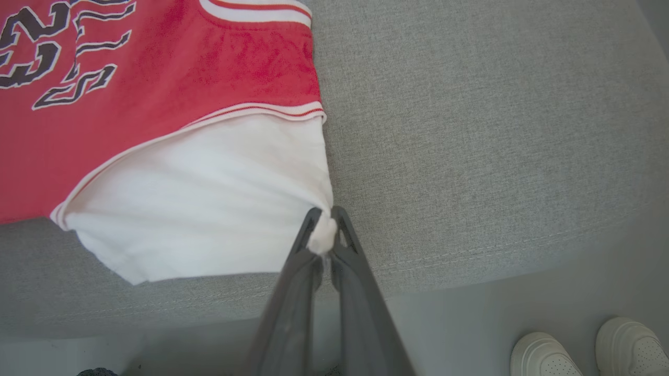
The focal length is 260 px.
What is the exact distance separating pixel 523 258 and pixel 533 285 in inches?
15.60

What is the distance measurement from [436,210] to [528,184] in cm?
6.6

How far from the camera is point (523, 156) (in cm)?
17.8

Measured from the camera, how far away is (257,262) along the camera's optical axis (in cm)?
15.7

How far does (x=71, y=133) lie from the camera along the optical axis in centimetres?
17.1

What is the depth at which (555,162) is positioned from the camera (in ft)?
0.58

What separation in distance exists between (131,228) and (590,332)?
72.8cm

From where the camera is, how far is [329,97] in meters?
0.18

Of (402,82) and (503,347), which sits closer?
(402,82)

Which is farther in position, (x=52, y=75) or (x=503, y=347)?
(x=503, y=347)

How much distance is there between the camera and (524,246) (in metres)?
0.18

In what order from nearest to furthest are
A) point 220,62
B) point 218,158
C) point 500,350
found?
point 218,158
point 220,62
point 500,350

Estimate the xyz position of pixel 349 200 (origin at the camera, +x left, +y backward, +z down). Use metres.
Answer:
(-0.011, -0.183, -0.005)

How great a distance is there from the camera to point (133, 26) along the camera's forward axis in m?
0.18

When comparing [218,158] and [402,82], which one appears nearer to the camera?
[218,158]

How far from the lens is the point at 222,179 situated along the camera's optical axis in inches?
6.05

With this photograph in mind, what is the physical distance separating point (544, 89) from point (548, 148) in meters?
0.04

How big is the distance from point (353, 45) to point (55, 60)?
228mm

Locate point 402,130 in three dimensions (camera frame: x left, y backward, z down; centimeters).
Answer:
(-4.8, -18.2, -5.4)

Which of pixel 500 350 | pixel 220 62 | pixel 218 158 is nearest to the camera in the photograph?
pixel 218 158

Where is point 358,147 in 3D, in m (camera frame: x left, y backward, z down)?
(-0.017, -0.183, -0.043)

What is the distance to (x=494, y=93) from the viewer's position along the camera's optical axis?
18.1 cm

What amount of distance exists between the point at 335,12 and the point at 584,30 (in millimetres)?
192
